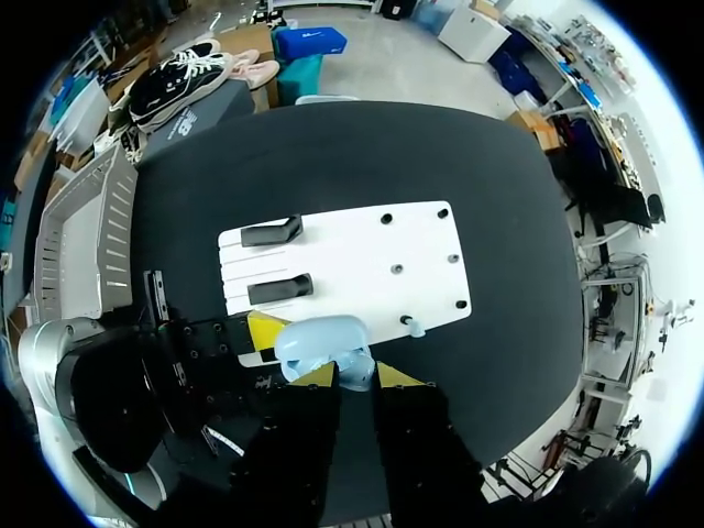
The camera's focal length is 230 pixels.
- Camera distance of the spot at (510, 364) (mm)? A rough figure will do. Spell it out.
- Three hundred eight millimetres
- What's the spatial distance between the spot at (473, 446) and the spot at (304, 83) (mm)? A rough figure will do. Spell it out.
- One thousand three hundred seventy millimetres
- What depth would a depth sensor at the camera report for the spot at (468, 140) (mm)? A rough figure will do. Spell it out.
- Three hundred twenty-one millimetres
- The spot at (501, 404) is how far from the camera (mm)? A rough figure will do. Spell it out.
- Three hundred two millimetres
- Which has the larger depth value, the spot at (473, 446) or the spot at (304, 83)?
- The spot at (304, 83)
- What's the distance to the spot at (362, 373) from the camera position (mm)? A rough figure will do. Spell it out.
- One hundred four millimetres
- How far into the scene is the spot at (463, 218), counting from the camera (mm)? A rough figure will do. Spell it out.
- Three hundred two millimetres
- distance from the spot at (501, 404) to the spot at (362, 373) (mm)? A rough figure will do. Spell it out.
- Three hundred sixty-five millimetres
